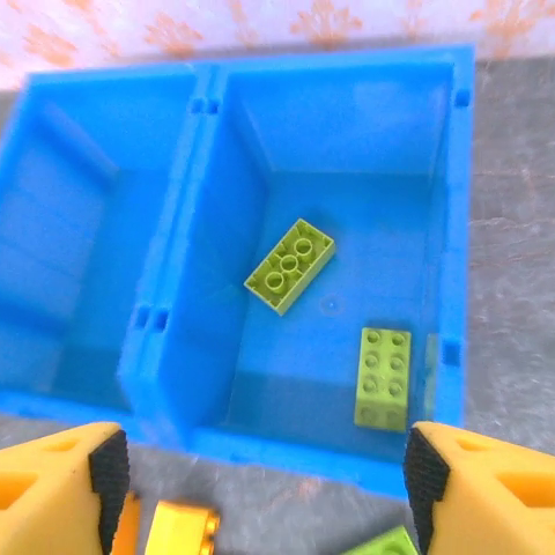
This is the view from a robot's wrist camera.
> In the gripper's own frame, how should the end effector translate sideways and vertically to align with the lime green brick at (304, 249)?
2.9 cm to the right, 5.7 cm down
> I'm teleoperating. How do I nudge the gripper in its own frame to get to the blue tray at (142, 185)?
11.1 cm to the left, 3.4 cm down, 33.3 cm forward
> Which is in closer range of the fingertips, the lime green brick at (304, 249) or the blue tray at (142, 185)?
lime green brick
